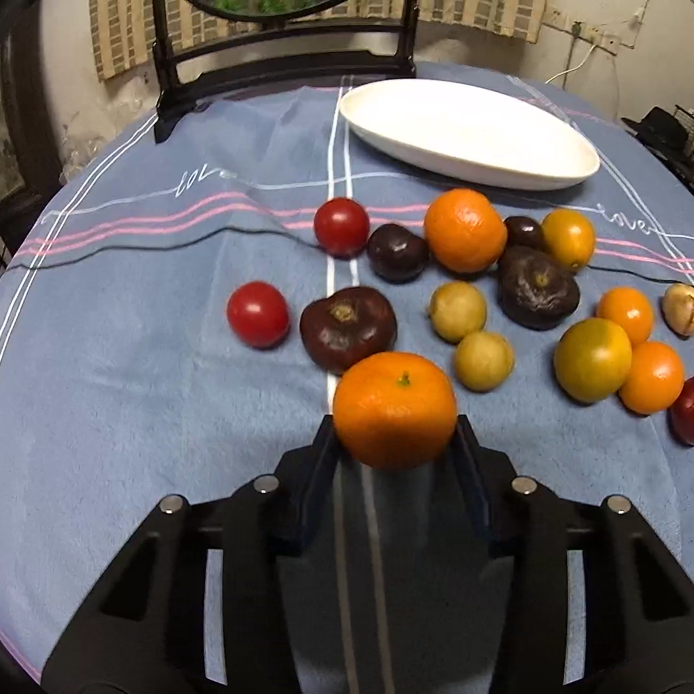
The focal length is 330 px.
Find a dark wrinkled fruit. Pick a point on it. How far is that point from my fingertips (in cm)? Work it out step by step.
Where the fingertips would meet: pixel (393, 424), depth ≈ 13.1 cm
Dark wrinkled fruit: pixel (348, 327), depth ≈ 13.2 cm
Ahead = object depth - fingertip depth = 13.2 - 13.1 = 0.1 cm
Right of the fingertips ≈ -1.8 cm
Down from the fingertips ≈ -3.9 cm
Total distance = √(ahead² + right² + down²) = √(0.1² + (-1.8)² + (-3.9)²) = 4.3 cm
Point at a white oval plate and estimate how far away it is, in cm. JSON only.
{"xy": [553, 165], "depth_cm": 26.3}
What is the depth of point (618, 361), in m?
0.119
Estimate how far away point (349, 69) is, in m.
0.336
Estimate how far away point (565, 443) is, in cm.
12.7
